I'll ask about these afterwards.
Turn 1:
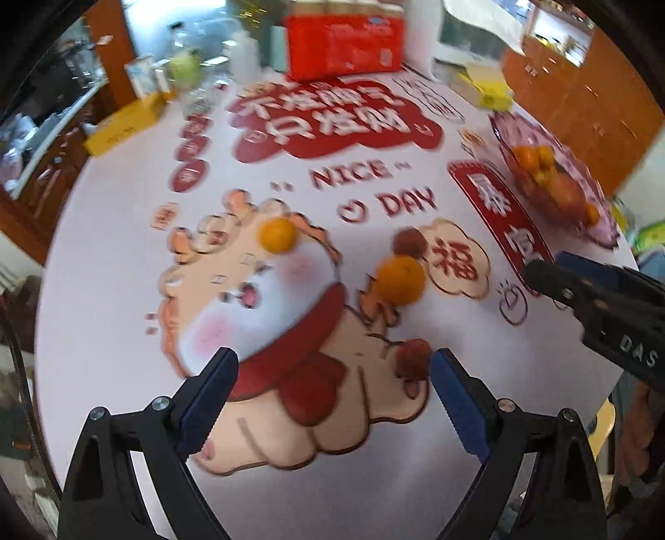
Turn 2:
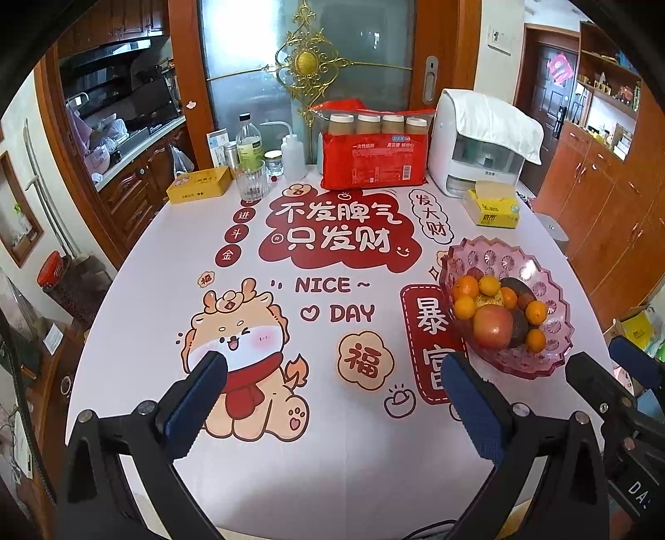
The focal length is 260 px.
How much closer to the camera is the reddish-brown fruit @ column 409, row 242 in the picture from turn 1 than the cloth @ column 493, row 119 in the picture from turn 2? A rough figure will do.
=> 213 mm
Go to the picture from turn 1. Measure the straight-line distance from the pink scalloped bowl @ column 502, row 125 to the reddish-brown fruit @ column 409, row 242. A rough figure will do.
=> 297 mm
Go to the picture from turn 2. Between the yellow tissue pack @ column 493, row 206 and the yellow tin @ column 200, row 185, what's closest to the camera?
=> The yellow tissue pack
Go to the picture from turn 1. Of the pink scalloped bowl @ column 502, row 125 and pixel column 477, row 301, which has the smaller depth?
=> Pixel column 477, row 301
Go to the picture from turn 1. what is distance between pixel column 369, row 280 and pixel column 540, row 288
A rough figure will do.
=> 137 mm
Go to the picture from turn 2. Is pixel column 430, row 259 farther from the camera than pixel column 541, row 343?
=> Yes
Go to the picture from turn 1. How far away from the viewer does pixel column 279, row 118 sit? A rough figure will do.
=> 323 mm
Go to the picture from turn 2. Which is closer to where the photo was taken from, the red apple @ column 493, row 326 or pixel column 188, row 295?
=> The red apple @ column 493, row 326
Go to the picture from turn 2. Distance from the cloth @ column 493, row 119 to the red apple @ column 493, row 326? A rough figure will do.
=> 492 mm
